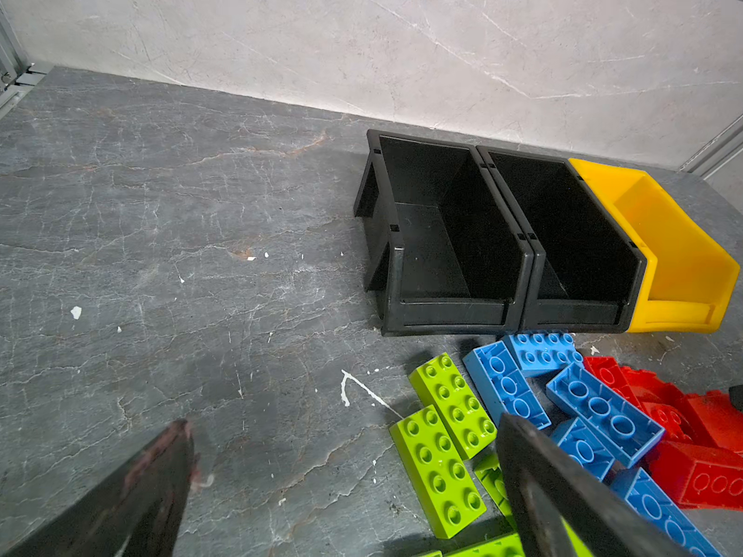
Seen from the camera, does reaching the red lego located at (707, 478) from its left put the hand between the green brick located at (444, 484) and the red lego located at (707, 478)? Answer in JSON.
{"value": "yes"}

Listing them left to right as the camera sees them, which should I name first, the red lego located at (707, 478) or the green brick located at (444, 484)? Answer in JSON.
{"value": "the green brick"}

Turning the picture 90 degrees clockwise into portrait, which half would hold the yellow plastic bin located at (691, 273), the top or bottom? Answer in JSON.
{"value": "bottom"}

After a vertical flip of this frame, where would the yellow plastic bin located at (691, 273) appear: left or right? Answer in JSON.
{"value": "right"}

